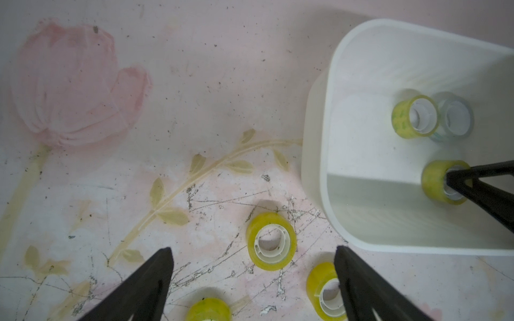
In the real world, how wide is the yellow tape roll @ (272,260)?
approx. 0.047 m
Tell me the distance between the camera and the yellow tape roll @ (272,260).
approx. 0.175 m
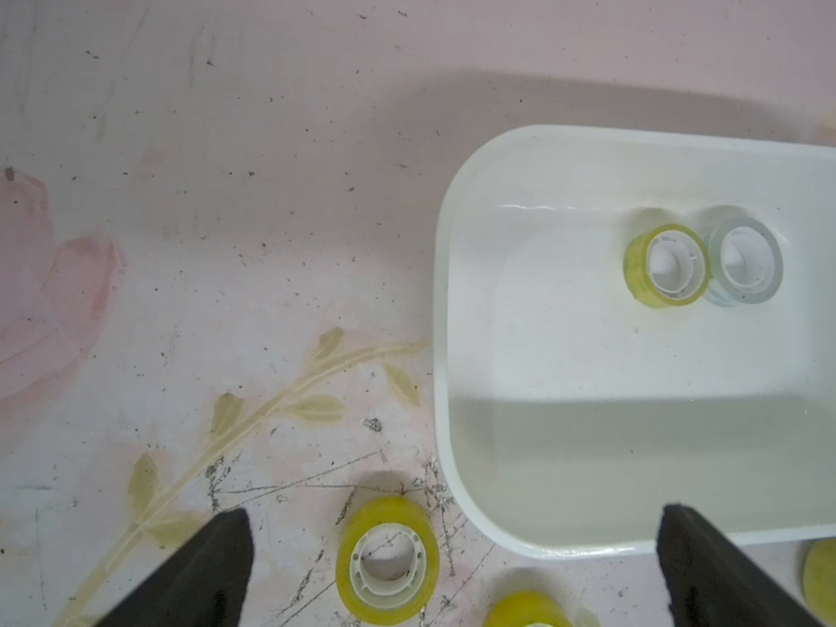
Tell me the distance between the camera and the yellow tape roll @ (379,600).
approx. 0.212 m
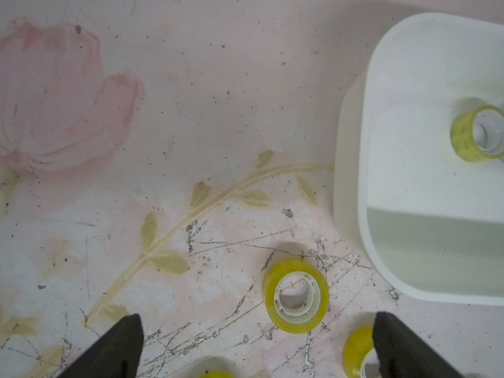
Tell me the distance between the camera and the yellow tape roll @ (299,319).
approx. 0.191 m
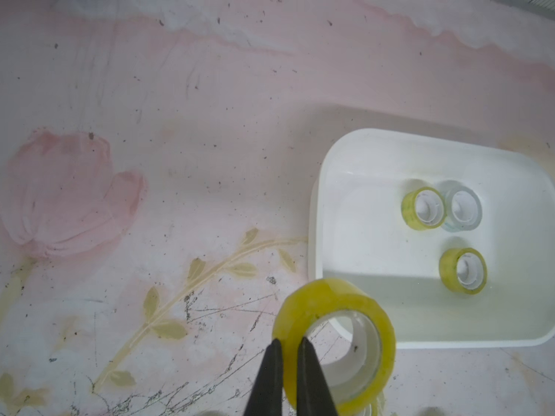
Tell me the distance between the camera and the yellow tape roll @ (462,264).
approx. 0.284 m
